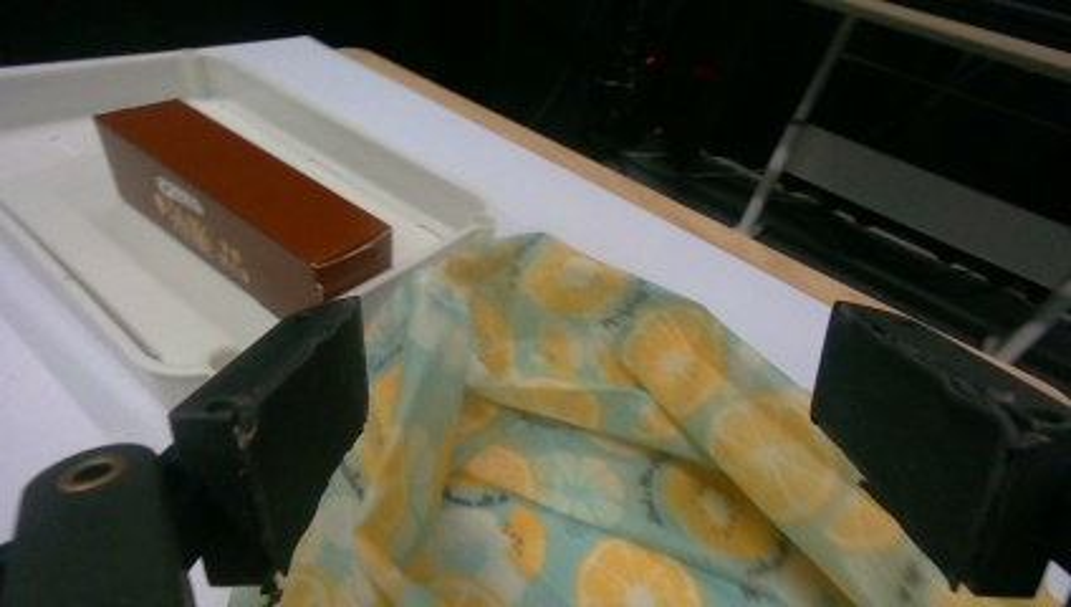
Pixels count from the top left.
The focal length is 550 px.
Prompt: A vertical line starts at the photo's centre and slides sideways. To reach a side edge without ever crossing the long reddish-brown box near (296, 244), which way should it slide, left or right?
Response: right

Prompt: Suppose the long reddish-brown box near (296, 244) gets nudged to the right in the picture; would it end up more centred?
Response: yes

